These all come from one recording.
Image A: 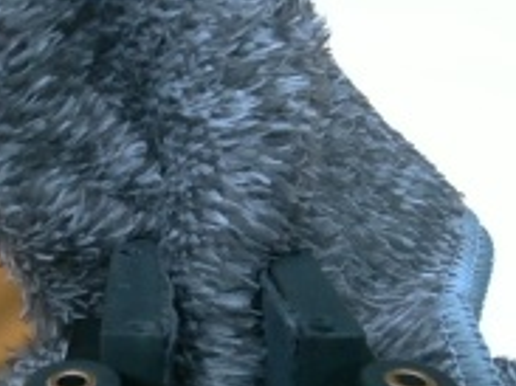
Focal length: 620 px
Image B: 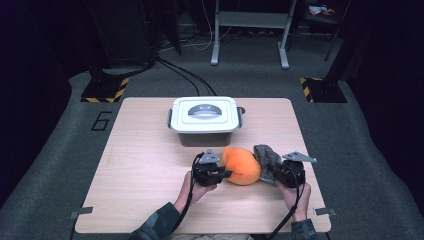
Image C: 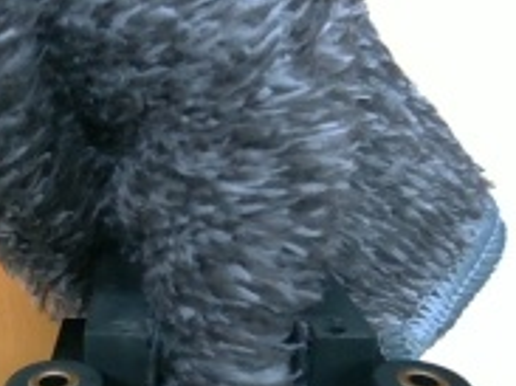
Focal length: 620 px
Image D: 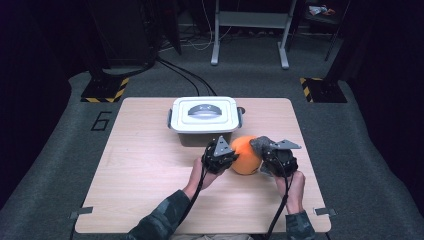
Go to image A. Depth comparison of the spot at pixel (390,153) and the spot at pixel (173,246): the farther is the spot at pixel (390,153).
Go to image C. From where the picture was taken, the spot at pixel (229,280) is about 7.7cm away.
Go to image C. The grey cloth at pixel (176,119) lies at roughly 7.6cm from the camera.
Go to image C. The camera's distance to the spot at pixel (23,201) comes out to 7.8cm.
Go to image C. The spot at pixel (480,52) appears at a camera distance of 33.7cm.
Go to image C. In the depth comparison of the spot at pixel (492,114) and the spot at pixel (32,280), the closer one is the spot at pixel (32,280).
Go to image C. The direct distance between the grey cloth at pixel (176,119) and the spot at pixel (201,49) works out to 0.9cm.
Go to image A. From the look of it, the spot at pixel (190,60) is 9.8cm from the camera.
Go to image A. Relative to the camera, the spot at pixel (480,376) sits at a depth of 10.0cm.
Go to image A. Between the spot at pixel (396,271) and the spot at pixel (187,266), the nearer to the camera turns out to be the spot at pixel (187,266).
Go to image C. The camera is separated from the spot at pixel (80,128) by 8.0cm.
